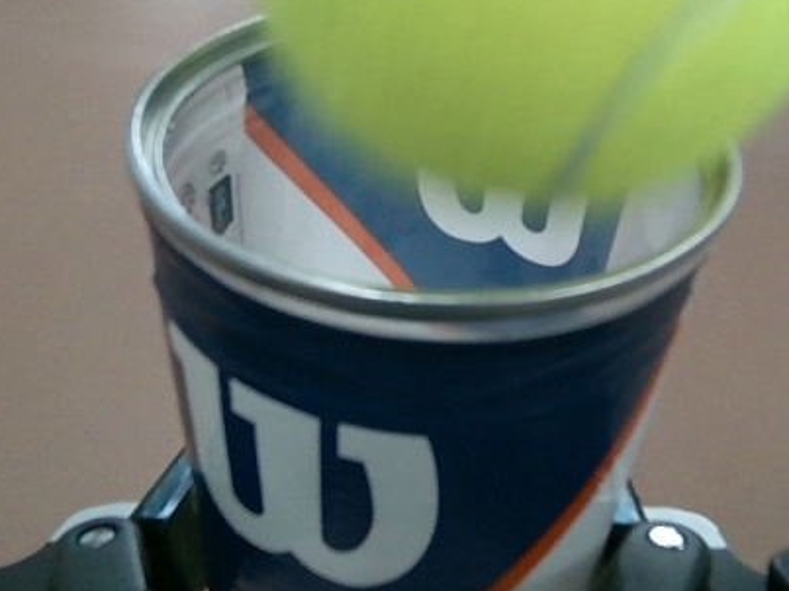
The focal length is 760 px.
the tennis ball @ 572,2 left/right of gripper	Right
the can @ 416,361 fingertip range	98 millimetres
